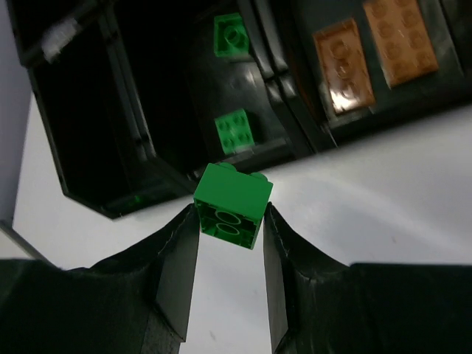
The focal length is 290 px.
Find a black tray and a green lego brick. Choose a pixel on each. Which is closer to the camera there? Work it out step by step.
Black tray: at (89, 125), depth ≈ 32.7 cm
Green lego brick: at (232, 200), depth ≈ 12.6 cm
Comparison: 12.6 < 32.7
Closer: green lego brick
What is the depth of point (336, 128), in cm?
20.4
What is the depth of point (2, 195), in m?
0.49
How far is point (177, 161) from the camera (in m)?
0.25
